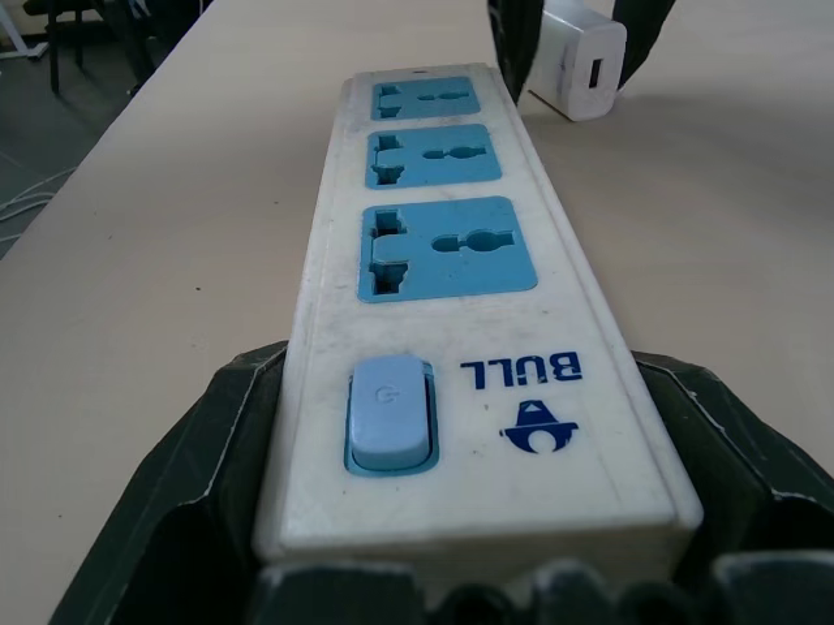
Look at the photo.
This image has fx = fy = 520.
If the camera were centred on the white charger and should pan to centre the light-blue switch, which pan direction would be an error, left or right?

Right.

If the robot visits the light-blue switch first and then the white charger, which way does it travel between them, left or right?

Right.

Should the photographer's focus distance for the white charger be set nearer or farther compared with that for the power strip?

Farther.

